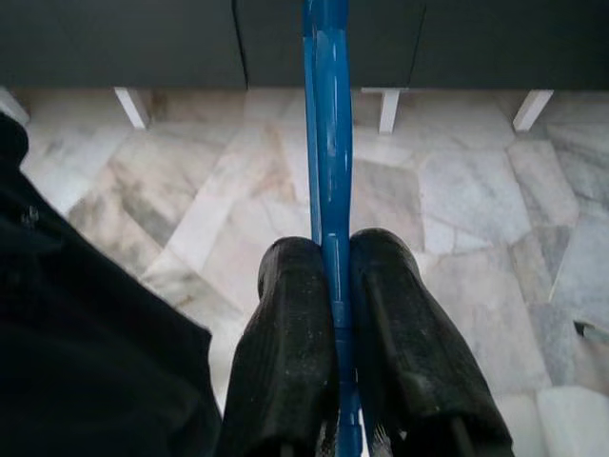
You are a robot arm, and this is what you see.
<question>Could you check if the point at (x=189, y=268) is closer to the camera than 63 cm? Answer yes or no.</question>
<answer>no</answer>
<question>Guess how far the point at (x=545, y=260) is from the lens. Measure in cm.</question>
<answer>90.3 cm</answer>
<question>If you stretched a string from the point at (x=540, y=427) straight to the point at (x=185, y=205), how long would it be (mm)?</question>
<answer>941 mm</answer>
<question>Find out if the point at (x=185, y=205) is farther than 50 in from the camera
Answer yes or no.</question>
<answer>no</answer>
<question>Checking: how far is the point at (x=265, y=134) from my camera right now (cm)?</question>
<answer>114.5 cm</answer>
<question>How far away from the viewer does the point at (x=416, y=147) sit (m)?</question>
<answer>1.088 m</answer>
